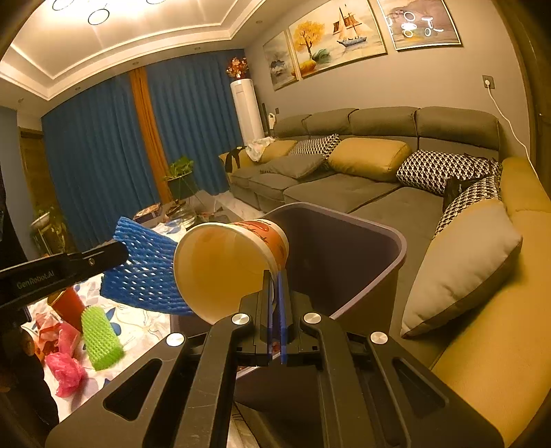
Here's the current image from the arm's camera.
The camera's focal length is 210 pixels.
Query: farther from camera: the point at (108,285) or the point at (369,141)?
A. the point at (369,141)
B. the point at (108,285)
Result: A
Query: farther from camera: the point at (214,176) or the orange-and-white paper cup at (220,262)?
A. the point at (214,176)
B. the orange-and-white paper cup at (220,262)
Result: A
Query: farther from camera: the point at (108,268) or the point at (430,206)?
A. the point at (430,206)
B. the point at (108,268)
Result: A
Query: farther from camera: the point at (257,93) or the point at (437,342)?
A. the point at (257,93)
B. the point at (437,342)
Result: A
